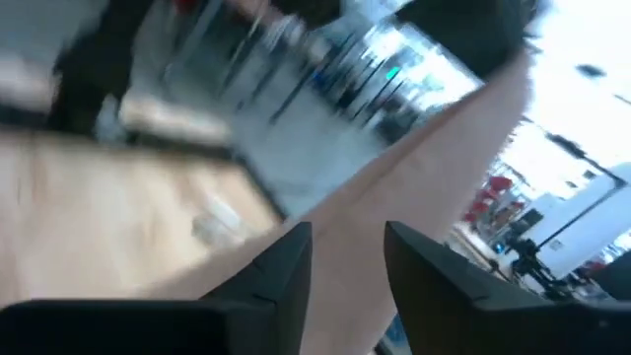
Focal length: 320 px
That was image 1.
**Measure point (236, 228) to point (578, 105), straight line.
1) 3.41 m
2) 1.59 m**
1) 3.41 m

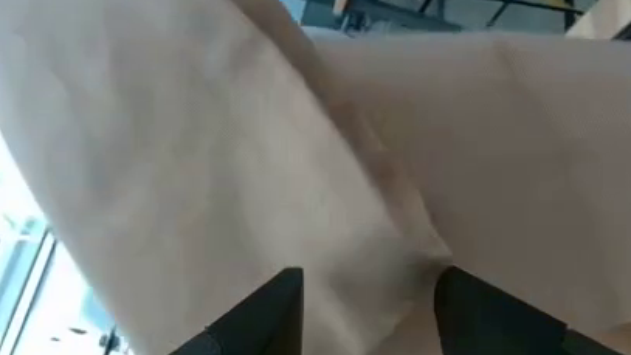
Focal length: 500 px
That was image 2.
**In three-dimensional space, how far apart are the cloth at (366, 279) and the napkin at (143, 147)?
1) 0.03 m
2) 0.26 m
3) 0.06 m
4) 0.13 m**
3) 0.06 m

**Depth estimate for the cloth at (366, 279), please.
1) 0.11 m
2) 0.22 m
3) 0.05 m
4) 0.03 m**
1) 0.11 m

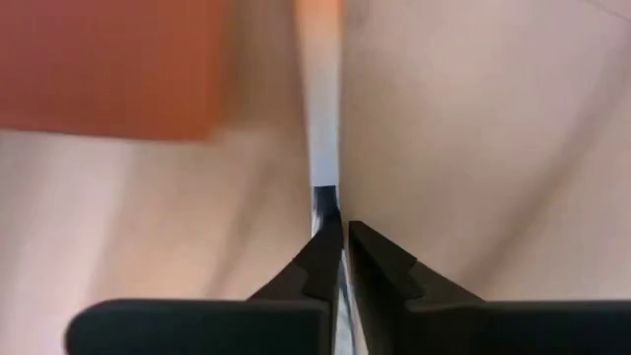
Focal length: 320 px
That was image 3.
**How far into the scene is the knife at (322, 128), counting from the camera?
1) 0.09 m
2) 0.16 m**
1) 0.09 m

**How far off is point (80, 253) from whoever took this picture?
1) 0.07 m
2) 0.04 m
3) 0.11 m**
3) 0.11 m

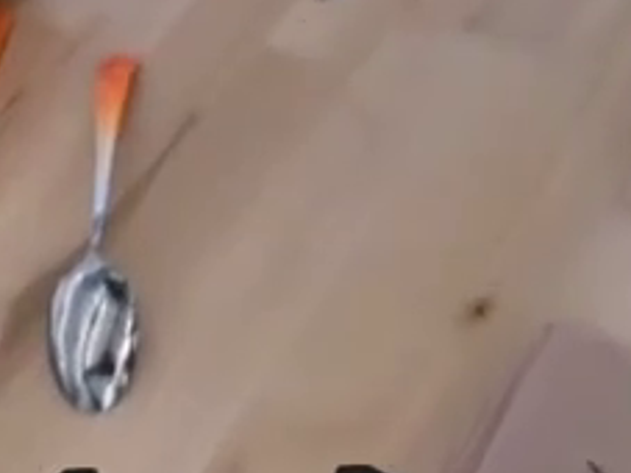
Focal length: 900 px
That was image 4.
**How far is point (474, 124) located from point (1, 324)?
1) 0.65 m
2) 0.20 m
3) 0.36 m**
2) 0.20 m

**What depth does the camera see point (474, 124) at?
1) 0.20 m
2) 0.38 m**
2) 0.38 m

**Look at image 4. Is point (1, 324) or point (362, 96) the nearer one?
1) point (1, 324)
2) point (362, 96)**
1) point (1, 324)

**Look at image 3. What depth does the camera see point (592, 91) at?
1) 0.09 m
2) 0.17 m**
1) 0.09 m

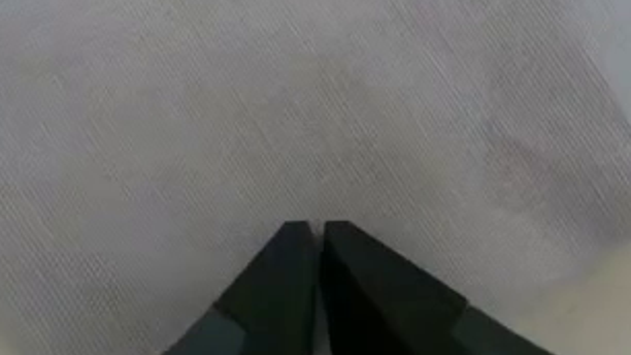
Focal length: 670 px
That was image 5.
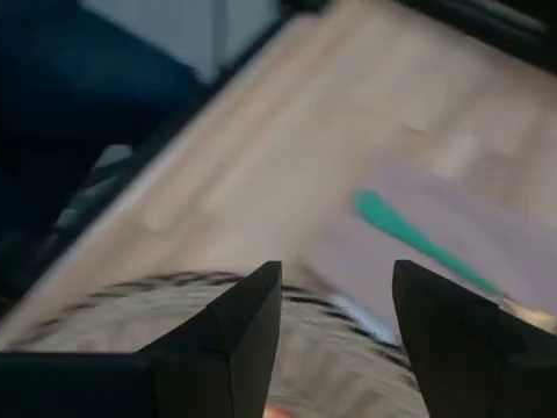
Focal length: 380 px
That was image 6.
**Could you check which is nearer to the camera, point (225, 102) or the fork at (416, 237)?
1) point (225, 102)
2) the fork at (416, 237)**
2) the fork at (416, 237)

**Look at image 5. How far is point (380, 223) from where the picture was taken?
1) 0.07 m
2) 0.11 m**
2) 0.11 m

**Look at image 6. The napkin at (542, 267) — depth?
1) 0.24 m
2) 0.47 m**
1) 0.24 m

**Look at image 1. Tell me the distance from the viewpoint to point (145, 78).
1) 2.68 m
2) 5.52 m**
1) 2.68 m

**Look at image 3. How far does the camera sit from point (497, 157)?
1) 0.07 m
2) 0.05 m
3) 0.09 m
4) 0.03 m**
3) 0.09 m

